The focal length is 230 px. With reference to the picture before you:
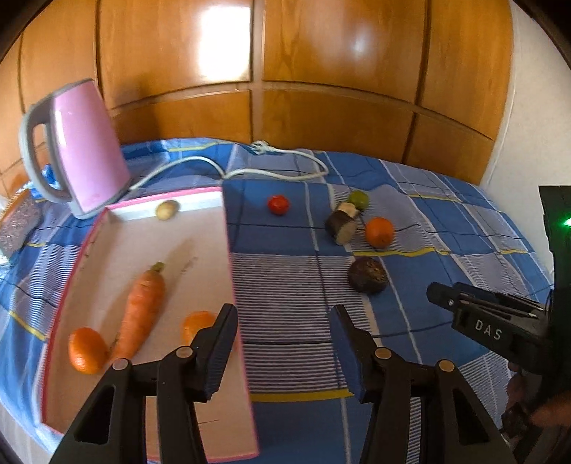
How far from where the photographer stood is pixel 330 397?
0.432ft

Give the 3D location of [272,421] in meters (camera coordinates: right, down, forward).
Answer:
(-0.009, 0.132, 0.116)

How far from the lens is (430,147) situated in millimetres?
498

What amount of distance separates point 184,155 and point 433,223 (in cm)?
51.6

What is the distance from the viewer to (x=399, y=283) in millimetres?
224

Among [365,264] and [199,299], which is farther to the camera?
[365,264]

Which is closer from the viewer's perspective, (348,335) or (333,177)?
(348,335)

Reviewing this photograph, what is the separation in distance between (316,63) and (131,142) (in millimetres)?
463

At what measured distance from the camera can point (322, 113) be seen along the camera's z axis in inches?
17.57

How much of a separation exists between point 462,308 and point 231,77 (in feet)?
1.69

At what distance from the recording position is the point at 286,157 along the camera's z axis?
17.33 inches

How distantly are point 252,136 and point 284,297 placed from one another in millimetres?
397

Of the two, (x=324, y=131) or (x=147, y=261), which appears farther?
(x=324, y=131)

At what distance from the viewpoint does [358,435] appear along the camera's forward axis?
4.18 inches

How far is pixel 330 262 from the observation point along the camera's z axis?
0.809 ft

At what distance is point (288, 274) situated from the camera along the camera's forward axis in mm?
229

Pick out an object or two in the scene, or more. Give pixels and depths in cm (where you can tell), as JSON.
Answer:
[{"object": "pink kettle", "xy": [83, 156]}, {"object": "dark round fruit", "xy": [367, 274], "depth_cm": 20.7}, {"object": "green fruit", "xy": [358, 199], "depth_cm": 31.4}, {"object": "carrot", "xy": [141, 317], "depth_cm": 14.7}, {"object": "silver tissue box", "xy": [17, 222]}, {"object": "red tomato", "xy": [278, 204], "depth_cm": 29.8}]

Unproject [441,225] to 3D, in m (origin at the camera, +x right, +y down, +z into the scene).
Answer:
(0.269, -0.017, 0.323)
